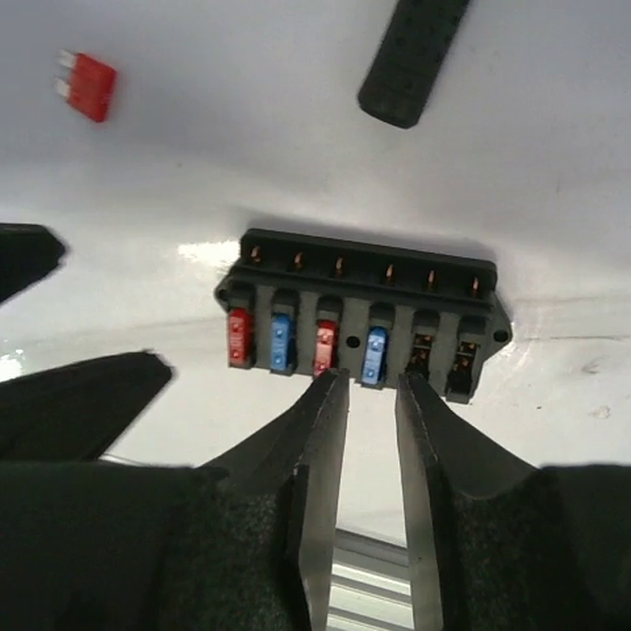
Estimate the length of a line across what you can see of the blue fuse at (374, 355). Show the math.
True size ≈ 2.0 cm
Edges: (369, 385), (379, 328)
Size in pixels = √((379 - 369)² + (385 - 328)²) = 58 px
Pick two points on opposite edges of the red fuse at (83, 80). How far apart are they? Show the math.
True size ≈ 1.8 cm
Edges: (76, 109), (90, 57)
Size in pixels = √((90 - 76)² + (109 - 57)²) = 54 px
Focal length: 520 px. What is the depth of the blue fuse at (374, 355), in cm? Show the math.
Depth = focal length × true size / size in pixels = 520 × 2.0 / 58 = 17.9 cm
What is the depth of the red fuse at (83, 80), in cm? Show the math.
Depth = focal length × true size / size in pixels = 520 × 1.8 / 54 = 17.3 cm
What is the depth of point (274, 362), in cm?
17.7
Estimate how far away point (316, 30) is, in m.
0.160
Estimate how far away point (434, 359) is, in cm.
18.0
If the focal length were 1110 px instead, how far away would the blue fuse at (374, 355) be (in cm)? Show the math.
Depth = focal length × true size / size in pixels = 1110 × 2.0 / 58 = 38.3 cm
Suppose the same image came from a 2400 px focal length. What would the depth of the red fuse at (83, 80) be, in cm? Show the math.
Depth = focal length × true size / size in pixels = 2400 × 1.8 / 54 = 80.0 cm
